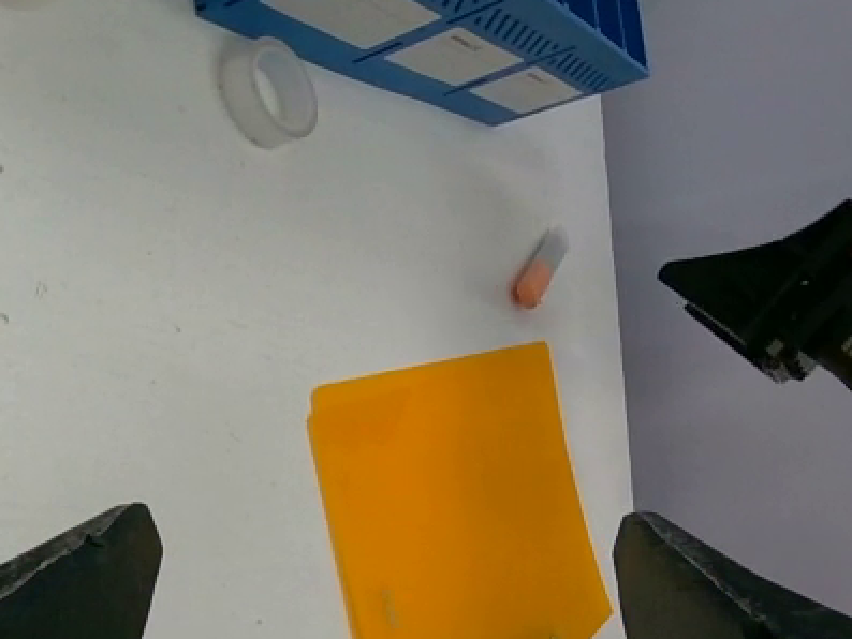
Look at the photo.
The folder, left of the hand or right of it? right
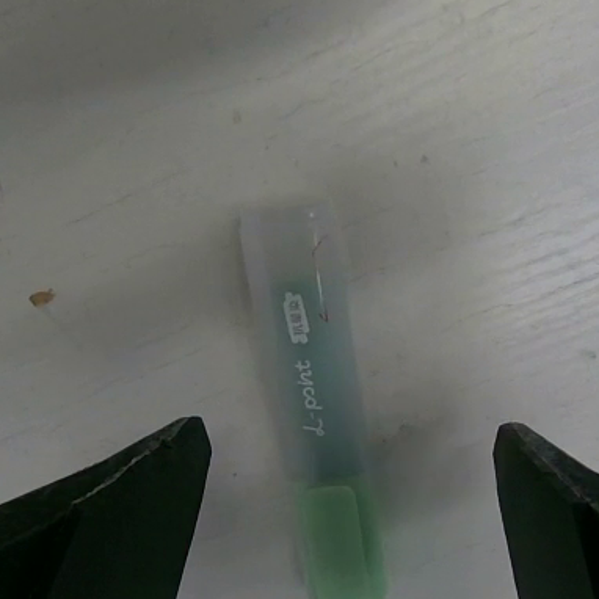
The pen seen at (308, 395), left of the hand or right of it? left
